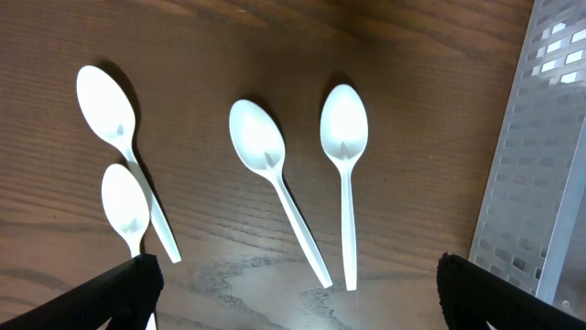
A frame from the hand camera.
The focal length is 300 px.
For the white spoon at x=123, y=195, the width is 4 cm.
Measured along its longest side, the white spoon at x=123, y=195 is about 7 cm.
